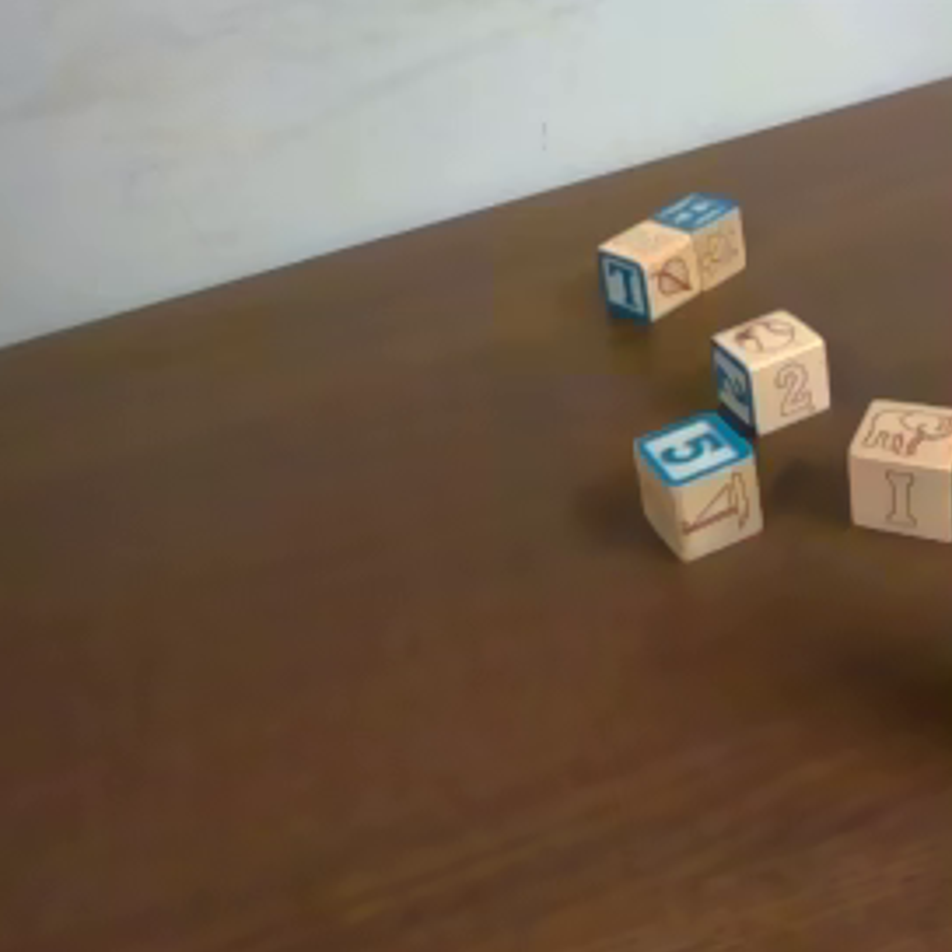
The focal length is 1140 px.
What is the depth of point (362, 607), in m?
0.377
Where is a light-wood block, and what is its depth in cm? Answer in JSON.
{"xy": [768, 351], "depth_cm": 40.3}
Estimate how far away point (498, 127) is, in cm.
63.3
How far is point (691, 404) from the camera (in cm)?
43.9
